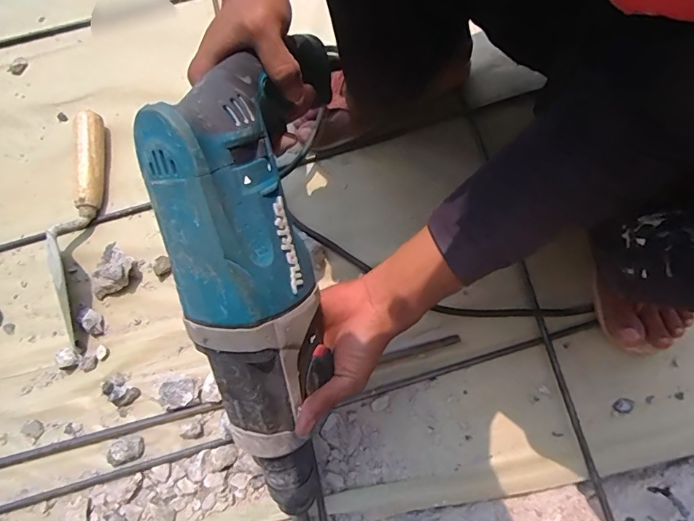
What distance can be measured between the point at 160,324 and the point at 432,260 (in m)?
0.300

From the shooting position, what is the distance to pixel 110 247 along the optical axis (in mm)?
444

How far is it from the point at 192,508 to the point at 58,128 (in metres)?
0.458

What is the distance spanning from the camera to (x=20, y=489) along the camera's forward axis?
40.5 cm

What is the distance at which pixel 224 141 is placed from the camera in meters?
0.242

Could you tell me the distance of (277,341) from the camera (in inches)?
11.06

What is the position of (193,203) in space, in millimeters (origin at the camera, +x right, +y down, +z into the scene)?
(-86, -32, 237)

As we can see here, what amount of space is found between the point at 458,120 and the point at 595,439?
0.362 metres

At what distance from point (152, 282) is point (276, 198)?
26.5 cm

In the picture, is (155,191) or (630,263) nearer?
(155,191)

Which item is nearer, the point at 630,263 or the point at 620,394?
the point at 630,263

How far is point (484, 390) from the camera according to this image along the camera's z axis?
45.9cm

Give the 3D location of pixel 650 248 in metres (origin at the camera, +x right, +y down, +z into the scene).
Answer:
(0.231, -0.010, 0.348)

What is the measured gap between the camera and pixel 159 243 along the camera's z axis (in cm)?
48.2

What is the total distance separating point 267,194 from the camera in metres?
0.267

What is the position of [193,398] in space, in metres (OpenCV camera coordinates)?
(-0.156, 0.139, 0.430)

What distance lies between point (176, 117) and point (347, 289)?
0.187 meters

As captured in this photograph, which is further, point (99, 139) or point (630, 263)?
point (99, 139)

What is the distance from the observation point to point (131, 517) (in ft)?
1.331

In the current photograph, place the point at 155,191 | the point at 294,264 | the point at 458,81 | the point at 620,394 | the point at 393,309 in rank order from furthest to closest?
1. the point at 458,81
2. the point at 620,394
3. the point at 393,309
4. the point at 294,264
5. the point at 155,191

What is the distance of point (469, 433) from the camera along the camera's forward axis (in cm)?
44.6

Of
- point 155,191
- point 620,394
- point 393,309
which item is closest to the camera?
point 155,191

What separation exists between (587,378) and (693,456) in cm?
11.2
